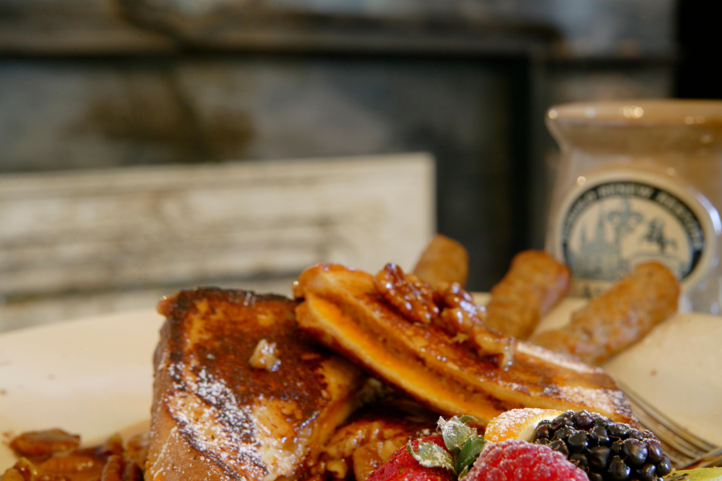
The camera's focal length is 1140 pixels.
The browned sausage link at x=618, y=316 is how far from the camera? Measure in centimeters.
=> 38 centimetres
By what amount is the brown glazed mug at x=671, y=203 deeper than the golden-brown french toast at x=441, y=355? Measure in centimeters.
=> 10 centimetres
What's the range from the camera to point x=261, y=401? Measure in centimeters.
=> 31 centimetres
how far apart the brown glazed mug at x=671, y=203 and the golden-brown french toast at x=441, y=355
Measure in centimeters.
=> 14 centimetres
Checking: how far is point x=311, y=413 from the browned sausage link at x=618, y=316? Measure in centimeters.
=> 12 centimetres
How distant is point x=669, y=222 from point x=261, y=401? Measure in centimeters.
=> 18 centimetres
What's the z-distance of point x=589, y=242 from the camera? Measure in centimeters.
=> 43 centimetres
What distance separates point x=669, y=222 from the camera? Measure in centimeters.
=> 41 centimetres
